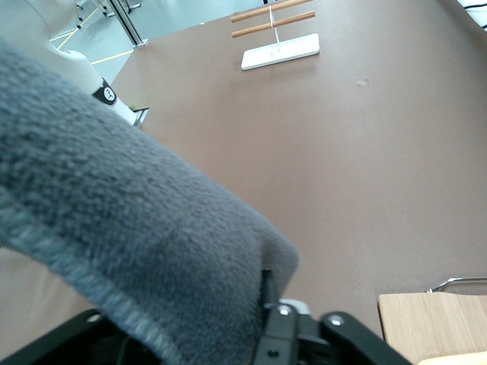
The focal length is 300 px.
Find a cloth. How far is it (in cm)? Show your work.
Pixel: (129, 229)
Opposite edges: (67, 282), (162, 145)
Size in pixels = sqrt((162 - 67)^2 + (282 - 145)^2) = 167 px
Physical size: about 5.6 cm
Distance = focal length * physical size / size in pixels = 300 * 5.6 / 167 = 10.1 cm
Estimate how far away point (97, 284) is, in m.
0.089
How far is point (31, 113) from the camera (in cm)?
8.4
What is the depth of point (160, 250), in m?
0.101
